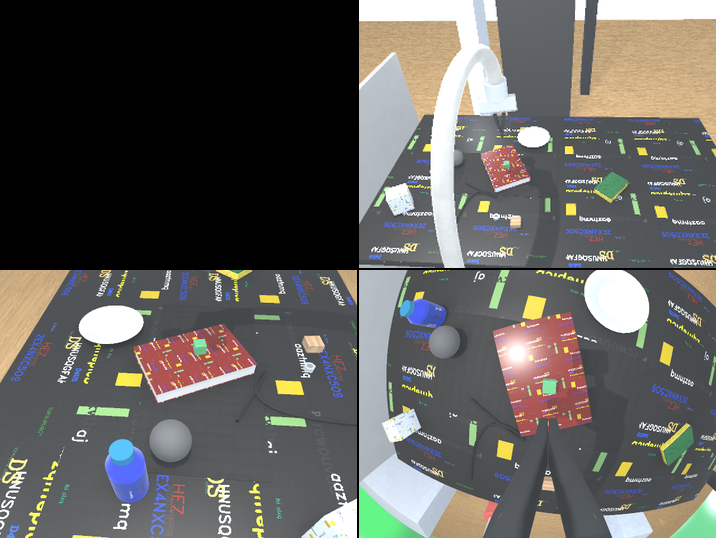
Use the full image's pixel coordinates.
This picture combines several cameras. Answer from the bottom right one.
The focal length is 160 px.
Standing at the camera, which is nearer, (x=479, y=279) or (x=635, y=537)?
(x=479, y=279)

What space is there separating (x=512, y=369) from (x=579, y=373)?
11.8cm

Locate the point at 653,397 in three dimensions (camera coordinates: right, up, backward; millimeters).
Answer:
(263, 13, -295)

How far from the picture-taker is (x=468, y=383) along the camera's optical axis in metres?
0.311

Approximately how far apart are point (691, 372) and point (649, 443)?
0.733 ft

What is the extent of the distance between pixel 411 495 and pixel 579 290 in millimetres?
1302

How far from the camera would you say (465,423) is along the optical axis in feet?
1.117

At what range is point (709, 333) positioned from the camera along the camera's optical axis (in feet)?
0.741

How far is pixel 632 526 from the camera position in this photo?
106.5 cm

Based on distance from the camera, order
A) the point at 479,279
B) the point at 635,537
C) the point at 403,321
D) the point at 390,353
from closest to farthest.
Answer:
the point at 479,279 → the point at 403,321 → the point at 390,353 → the point at 635,537

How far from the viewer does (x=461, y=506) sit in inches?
70.84

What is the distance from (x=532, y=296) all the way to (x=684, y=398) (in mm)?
442

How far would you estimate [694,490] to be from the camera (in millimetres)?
399

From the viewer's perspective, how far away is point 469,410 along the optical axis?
32.9 centimetres

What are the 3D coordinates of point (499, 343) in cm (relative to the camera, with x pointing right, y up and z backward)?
(-6.8, 10.6, -26.0)

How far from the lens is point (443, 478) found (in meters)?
0.407

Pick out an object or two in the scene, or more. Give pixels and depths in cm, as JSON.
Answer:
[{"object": "box", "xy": [402, 426], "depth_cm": 28.9}, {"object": "plate", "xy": [616, 299], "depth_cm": 23.9}, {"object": "ball", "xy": [444, 342], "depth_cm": 23.2}, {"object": "sponge", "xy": [677, 444], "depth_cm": 30.1}, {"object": "book", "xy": [538, 361], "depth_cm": 26.5}, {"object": "block", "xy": [547, 483], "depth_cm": 35.4}]

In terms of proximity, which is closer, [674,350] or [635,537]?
[674,350]
